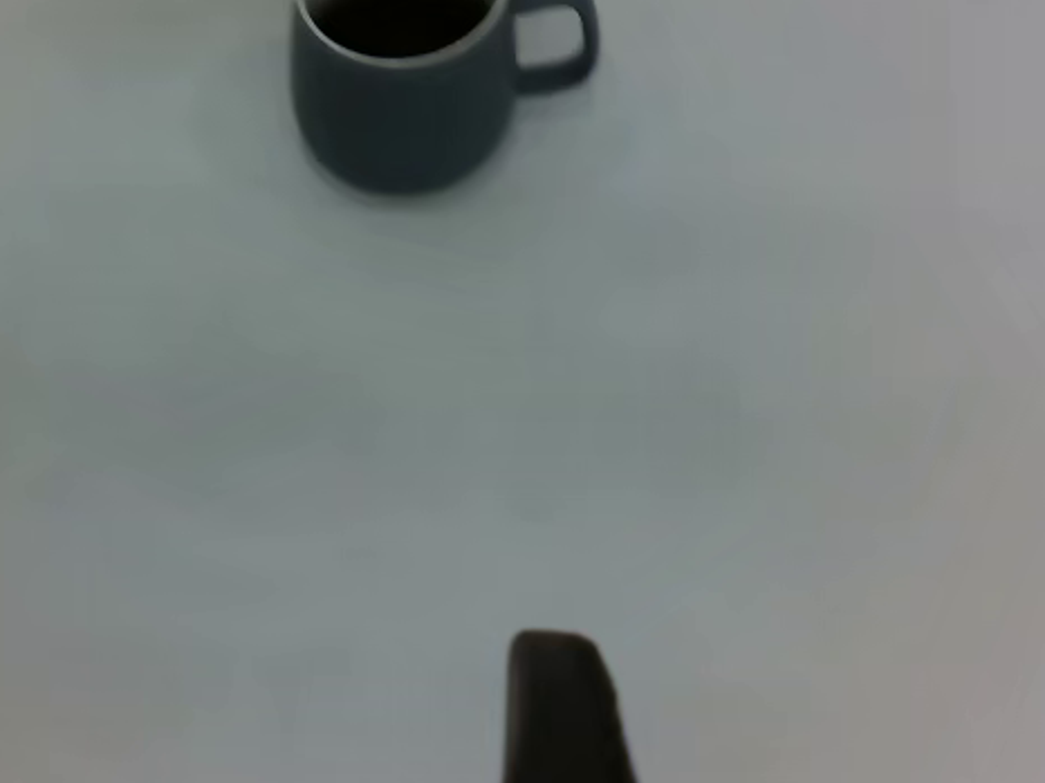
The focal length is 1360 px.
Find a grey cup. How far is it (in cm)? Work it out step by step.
Position in the image: (398, 126)
Edges: (296, 0), (513, 104)
Apparent size = sqrt((513 - 296)^2 + (104 - 0)^2) = 241 px
Real size: about 10.3 cm
Depth = focal length * real size / apparent size = 1360 * 10.3 / 241 = 58.1 cm
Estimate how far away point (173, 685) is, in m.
0.487
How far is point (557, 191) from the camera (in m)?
0.583
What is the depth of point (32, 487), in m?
0.525
